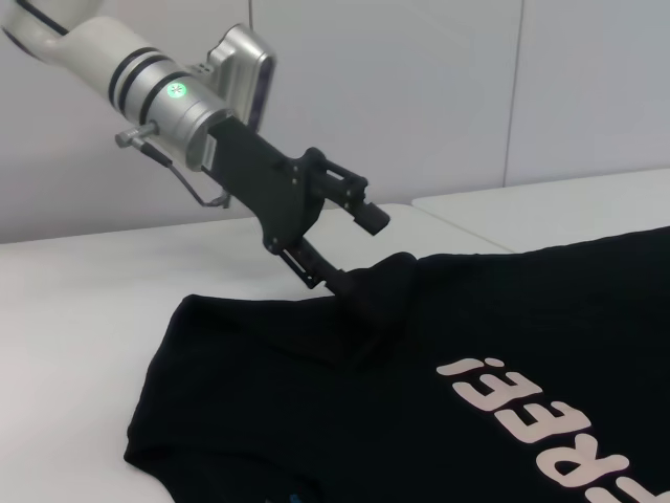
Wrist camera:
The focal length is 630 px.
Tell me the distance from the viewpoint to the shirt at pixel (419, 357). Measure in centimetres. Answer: I'd say 46.9 centimetres.
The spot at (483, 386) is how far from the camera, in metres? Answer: I'd estimate 0.434 metres.
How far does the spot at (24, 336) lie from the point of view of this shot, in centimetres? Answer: About 50.1 centimetres.
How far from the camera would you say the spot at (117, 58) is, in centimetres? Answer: Its depth is about 48.6 centimetres.
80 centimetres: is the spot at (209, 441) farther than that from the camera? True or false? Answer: false
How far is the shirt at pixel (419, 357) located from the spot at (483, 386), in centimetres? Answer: It's about 5.4 centimetres.
